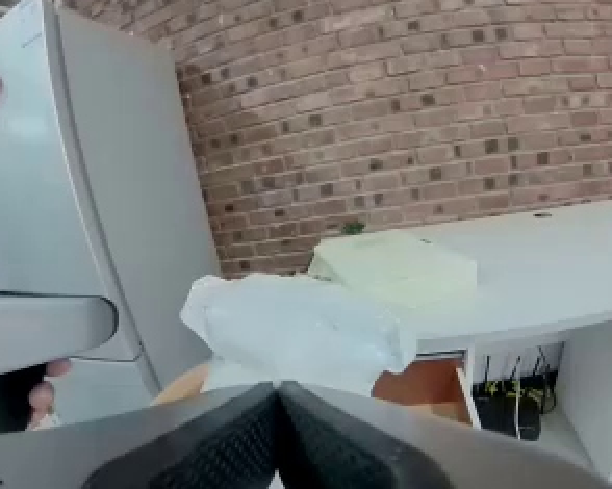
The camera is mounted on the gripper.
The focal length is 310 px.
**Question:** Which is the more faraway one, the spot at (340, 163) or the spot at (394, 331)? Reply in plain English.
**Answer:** The spot at (340, 163) lies farther out.

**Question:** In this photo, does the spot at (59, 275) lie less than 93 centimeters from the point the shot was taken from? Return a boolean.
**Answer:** True

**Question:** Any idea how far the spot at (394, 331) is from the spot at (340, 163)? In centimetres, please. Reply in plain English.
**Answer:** About 97.0 centimeters.

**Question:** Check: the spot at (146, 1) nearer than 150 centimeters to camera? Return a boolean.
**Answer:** True

